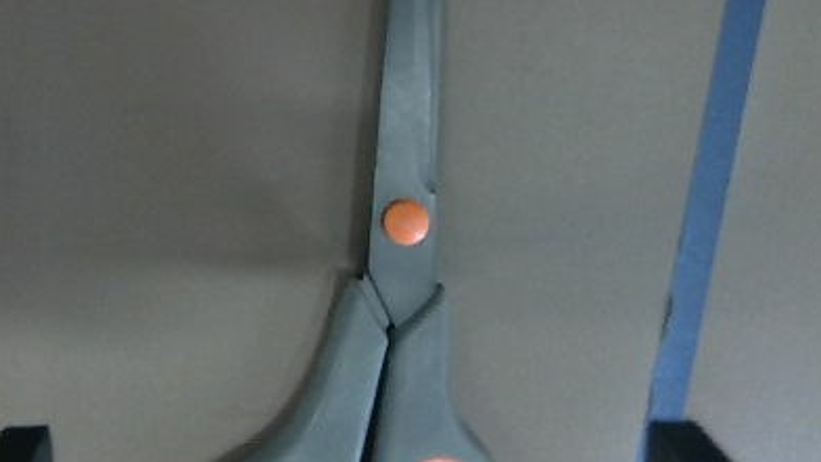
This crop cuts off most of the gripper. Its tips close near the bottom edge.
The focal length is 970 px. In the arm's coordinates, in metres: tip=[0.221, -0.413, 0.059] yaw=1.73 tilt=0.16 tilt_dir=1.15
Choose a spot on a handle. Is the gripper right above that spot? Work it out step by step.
Handle: pixel (420, 435)
Spot straight below the gripper: (287, 304)
Offset right in the image: about 0.030 m
Offset up in the image: about -0.032 m
Image right, in the arm's axes = (cos(yaw), sin(yaw)) = (cos(1.73), sin(1.73)) = (-0.159, 0.987)
Image up, in the arm's axes = (-sin(yaw), cos(yaw)) = (-0.987, -0.159)
Move = offset right * image right + offset up * image up = 0.030 * (-0.159, 0.987) + (-0.032) * (-0.987, -0.159) = (0.027, 0.035) m
New position = tip + move = (0.221, -0.413) + (0.027, 0.035) = (0.248, -0.378) m
Length of the move = sqrt(0.027^2 + 0.035^2) = 0.044 m
Lined up (within 0.02 m)? 0.044 >= 0.02, so no
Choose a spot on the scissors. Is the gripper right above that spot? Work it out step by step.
Scissors: pixel (374, 421)
Spot straight below the gripper: (287, 304)
Offset right in the image: about 0.020 m
Offset up in the image: about -0.031 m
Image right, in the arm's axes = (cos(yaw), sin(yaw)) = (cos(1.73), sin(1.73)) = (-0.159, 0.987)
Image up, in the arm's axes = (-sin(yaw), cos(yaw)) = (-0.987, -0.159)
Move = offset right * image right + offset up * image up = 0.020 * (-0.159, 0.987) + (-0.031) * (-0.987, -0.159) = (0.027, 0.025) m
New position = tip + move = (0.221, -0.413) + (0.027, 0.025) = (0.248, -0.388) m
Length of the move = sqrt(0.027^2 + 0.025^2) = 0.037 m
Lined up (within 0.02 m)? 0.037 >= 0.02, so no
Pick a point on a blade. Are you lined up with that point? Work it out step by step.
Blade: pixel (402, 272)
Spot straight below the gripper: (287, 304)
Offset right in the image: about 0.026 m
Offset up in the image: about 0.006 m
Image right, in the arm's axes = (cos(yaw), sin(yaw)) = (cos(1.73), sin(1.73)) = (-0.159, 0.987)
Image up, in the arm's axes = (-sin(yaw), cos(yaw)) = (-0.987, -0.159)
Move = offset right * image right + offset up * image up = 0.026 * (-0.159, 0.987) + 0.006 * (-0.987, -0.159) = (-0.010, 0.025) m
New position = tip + move = (0.221, -0.413) + (-0.010, 0.025) = (0.211, -0.388) m
Length of the move = sqrt((-0.010)^2 + 0.025^2) = 0.027 m
Lined up (within 0.02 m)? 0.027 >= 0.02, so no
